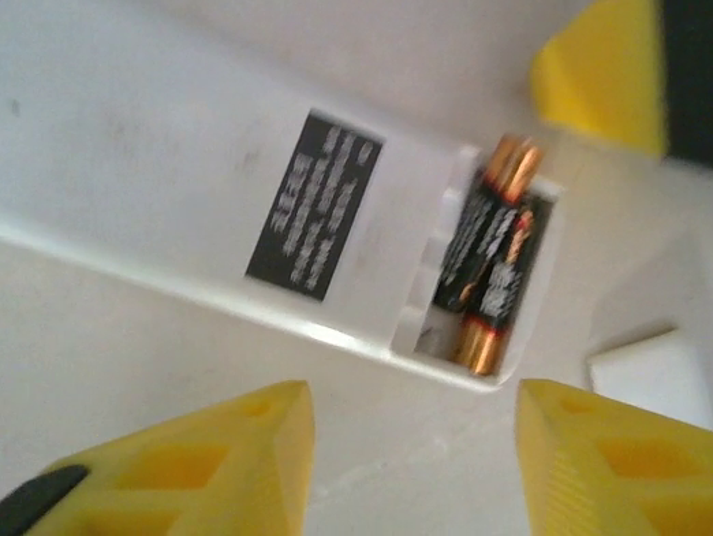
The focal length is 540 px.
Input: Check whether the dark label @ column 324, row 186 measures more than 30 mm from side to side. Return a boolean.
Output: False
